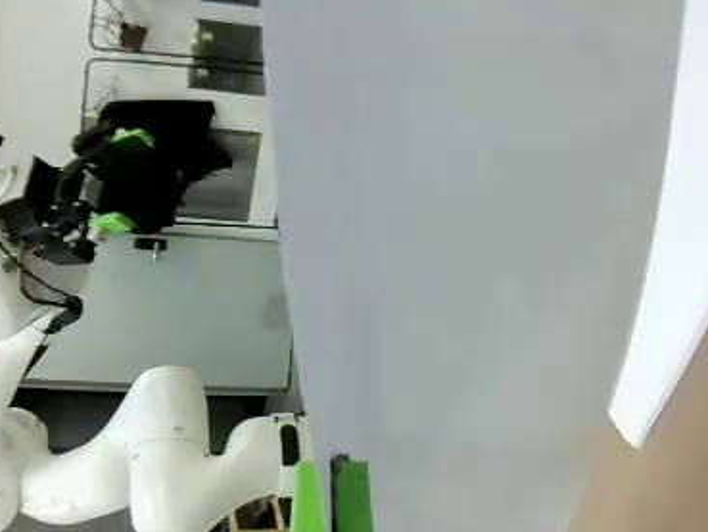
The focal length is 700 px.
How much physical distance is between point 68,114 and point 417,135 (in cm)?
448.5

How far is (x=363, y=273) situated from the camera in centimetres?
13.2

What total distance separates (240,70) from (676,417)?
4.160 m

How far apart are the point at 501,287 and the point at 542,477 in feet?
0.225

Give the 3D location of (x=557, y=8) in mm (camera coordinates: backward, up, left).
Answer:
(-138, 55, -44)

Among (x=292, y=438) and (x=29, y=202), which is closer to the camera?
(x=29, y=202)

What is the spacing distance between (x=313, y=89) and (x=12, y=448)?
1.021 metres

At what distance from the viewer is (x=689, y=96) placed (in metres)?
0.328

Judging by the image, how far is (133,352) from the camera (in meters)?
4.886

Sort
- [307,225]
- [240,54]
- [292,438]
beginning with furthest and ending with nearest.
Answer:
[240,54] → [292,438] → [307,225]

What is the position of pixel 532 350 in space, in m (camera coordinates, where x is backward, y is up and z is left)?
(-0.164, -0.020, -0.043)

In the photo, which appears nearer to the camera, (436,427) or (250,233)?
(436,427)

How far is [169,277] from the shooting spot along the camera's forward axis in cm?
475.4

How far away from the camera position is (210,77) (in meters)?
4.173

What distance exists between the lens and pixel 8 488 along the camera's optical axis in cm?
91.6

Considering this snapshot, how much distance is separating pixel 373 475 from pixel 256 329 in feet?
16.264

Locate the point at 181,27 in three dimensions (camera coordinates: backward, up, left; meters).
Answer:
(-3.997, 1.468, 1.047)

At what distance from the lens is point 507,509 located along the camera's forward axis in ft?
0.603

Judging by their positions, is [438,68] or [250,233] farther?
[250,233]

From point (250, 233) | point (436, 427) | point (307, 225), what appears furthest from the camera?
point (250, 233)

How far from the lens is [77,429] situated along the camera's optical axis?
4.840 meters

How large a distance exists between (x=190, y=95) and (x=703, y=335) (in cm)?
422.3

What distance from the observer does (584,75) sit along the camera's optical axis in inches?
5.78
